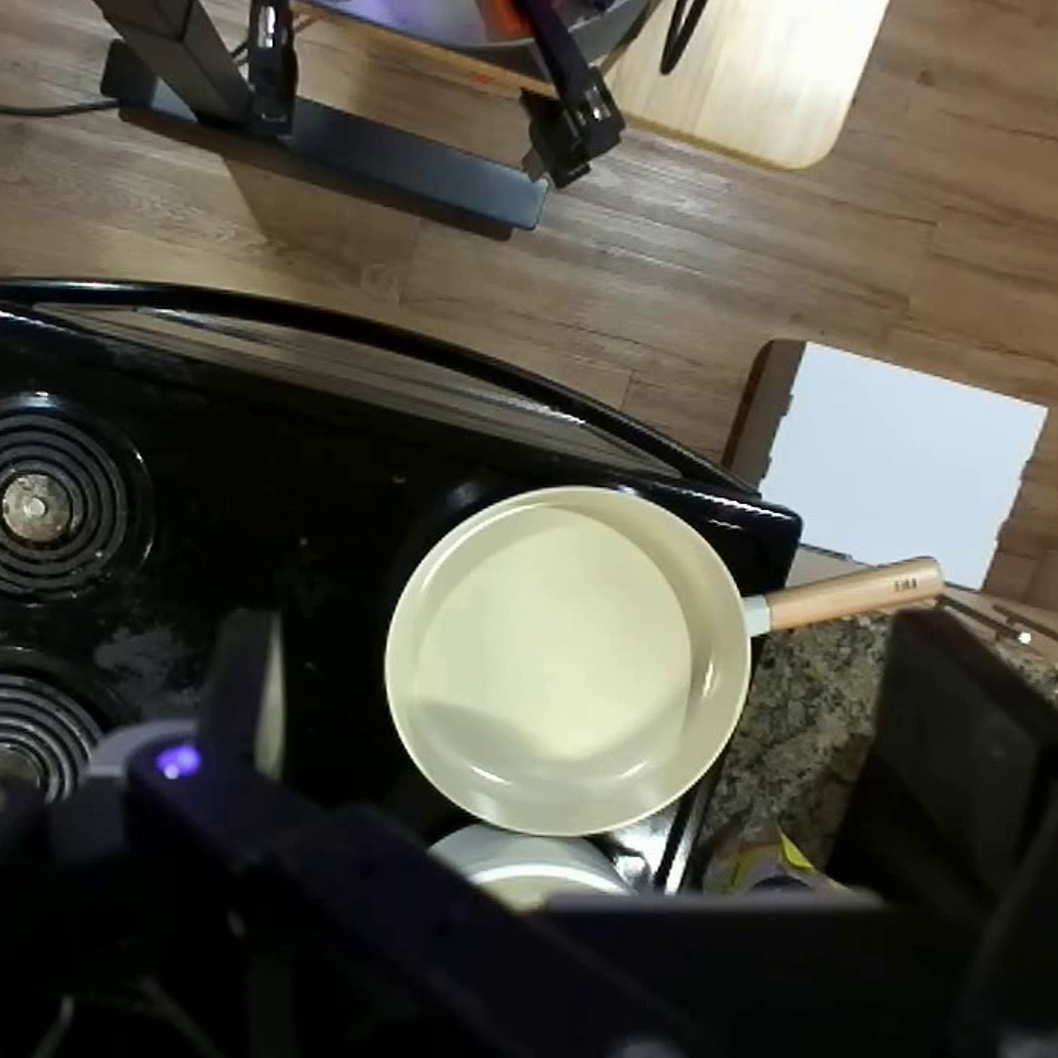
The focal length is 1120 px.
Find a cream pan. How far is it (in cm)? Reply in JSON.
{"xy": [556, 656], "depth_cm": 82.9}
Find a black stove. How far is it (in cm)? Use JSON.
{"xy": [297, 458], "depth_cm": 79.1}
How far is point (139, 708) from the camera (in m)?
0.825
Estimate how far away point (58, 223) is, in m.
2.020
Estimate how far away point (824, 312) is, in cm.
207.6
